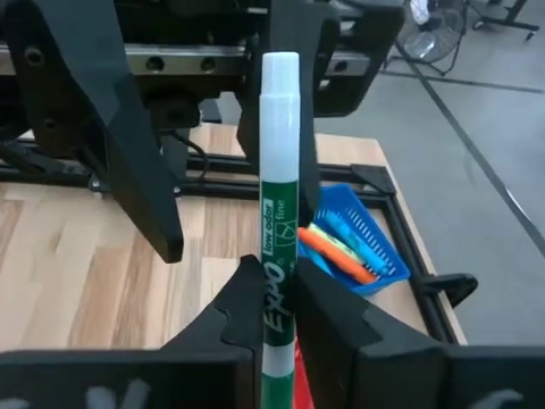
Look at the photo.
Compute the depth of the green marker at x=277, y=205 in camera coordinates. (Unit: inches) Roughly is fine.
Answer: Its depth is about 4 in.
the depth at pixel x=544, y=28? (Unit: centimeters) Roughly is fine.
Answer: Roughly 442 cm.
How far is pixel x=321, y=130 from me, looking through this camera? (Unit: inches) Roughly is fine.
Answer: Maybe 89 in.
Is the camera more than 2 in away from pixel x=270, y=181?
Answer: yes
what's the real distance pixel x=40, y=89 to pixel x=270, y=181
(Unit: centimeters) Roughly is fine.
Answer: Estimated: 8 cm.
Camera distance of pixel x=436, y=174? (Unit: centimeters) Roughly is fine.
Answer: The camera is 219 cm from pixel x=436, y=174.
